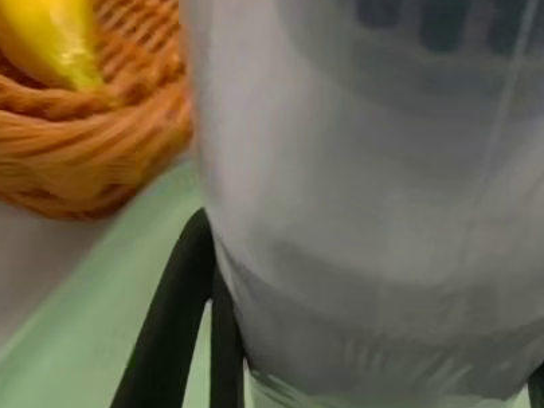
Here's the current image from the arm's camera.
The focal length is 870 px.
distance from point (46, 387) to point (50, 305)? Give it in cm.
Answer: 2.3cm
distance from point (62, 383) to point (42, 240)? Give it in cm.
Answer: 5.1cm
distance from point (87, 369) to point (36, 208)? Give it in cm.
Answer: 5.4cm
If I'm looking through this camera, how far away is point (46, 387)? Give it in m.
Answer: 0.236m
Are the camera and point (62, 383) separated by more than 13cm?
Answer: Yes
